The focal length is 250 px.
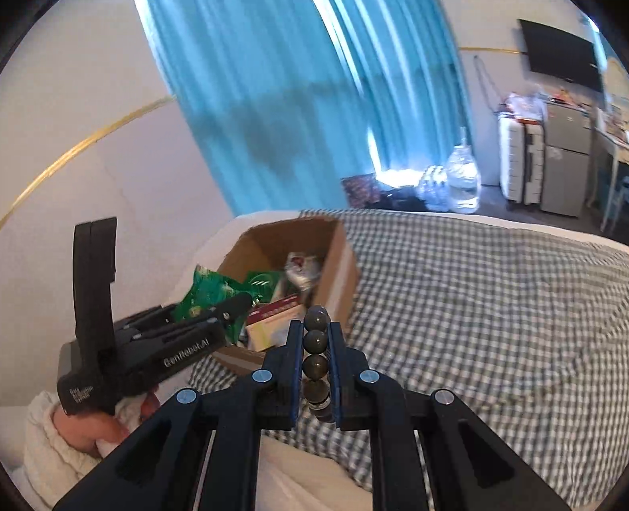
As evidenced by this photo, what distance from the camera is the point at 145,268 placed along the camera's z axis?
61.9cm

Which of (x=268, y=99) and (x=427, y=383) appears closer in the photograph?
(x=427, y=383)

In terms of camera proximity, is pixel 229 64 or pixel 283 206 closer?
pixel 229 64

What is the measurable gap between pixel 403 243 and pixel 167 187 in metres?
0.693

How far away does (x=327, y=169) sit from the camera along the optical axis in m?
1.393

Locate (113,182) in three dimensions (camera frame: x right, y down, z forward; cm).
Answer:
(-56.5, -21.4, 50.3)

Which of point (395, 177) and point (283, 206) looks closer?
point (283, 206)

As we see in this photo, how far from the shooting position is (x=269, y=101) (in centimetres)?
98.5

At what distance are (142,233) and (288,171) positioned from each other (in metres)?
0.748

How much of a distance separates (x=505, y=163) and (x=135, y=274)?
207.3cm

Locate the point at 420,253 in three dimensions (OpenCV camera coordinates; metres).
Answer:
(0.216, -0.006, 0.474)

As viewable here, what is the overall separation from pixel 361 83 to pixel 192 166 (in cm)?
161.3

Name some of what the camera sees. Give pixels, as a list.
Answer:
- dark beaded bracelet [315, 366]

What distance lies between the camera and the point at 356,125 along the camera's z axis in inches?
68.38

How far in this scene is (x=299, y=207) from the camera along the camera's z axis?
4.082ft

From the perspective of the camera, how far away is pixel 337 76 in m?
1.466

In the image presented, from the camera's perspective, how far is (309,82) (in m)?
1.259

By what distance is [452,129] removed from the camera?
1.528 m
